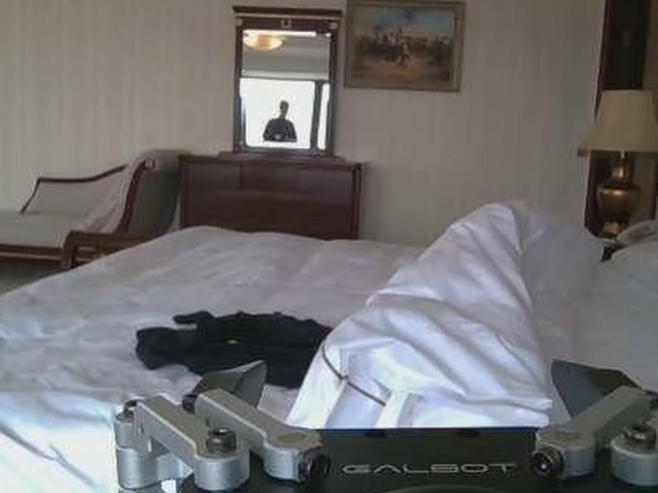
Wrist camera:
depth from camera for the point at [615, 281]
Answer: 2.1 metres
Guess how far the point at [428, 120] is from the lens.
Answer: 4.3 metres
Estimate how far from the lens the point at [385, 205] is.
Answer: 4.4 metres
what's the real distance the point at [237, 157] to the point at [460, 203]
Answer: 1.6 metres
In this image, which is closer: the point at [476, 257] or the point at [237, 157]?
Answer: the point at [476, 257]
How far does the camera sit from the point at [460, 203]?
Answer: 4.4 metres
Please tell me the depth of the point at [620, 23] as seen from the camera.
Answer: 3.9 metres
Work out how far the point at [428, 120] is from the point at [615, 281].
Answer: 2.4 metres
